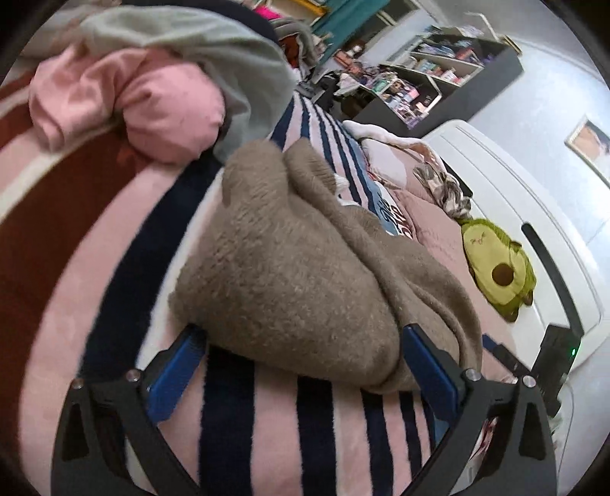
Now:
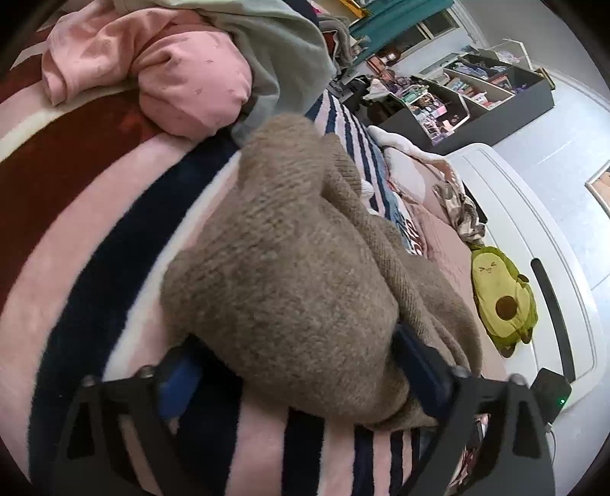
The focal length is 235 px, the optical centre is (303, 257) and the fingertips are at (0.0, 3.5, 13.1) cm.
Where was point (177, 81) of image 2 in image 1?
[159, 115]
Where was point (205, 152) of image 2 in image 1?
[194, 173]
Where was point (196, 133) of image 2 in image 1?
[183, 159]
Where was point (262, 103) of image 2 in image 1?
[236, 122]
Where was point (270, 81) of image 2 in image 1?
[240, 102]
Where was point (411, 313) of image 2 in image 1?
[385, 280]
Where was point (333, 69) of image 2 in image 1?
[298, 77]
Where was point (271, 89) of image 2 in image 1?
[242, 109]
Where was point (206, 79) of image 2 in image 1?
[185, 110]
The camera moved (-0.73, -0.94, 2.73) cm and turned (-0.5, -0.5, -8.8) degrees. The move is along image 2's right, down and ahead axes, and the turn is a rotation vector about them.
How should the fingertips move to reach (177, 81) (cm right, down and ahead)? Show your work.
In image 1: (159, 115)
Lens distortion: too large to triangulate
Estimated depth ~ 11.6 cm
Right of the camera ~ -9.3 cm
Down from the camera ~ -13.0 cm
From the fingertips = (right, down, depth) - fingertips = (-9.3, -13.0, 11.6) - (0.0, 3.5, 13.1) = (-9.3, -16.5, -1.5) cm
Between the fingers? no
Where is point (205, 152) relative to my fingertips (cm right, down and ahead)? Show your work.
In image 1: (194, 173)
Lens distortion: too large to triangulate
Estimated depth ~ 17.4 cm
Right of the camera ~ -8.4 cm
Down from the camera ~ -9.1 cm
From the fingertips = (right, down, depth) - fingertips = (-8.4, -9.1, 17.4) - (0.0, 3.5, 13.1) = (-8.4, -12.6, 4.3) cm
Between the fingers? no
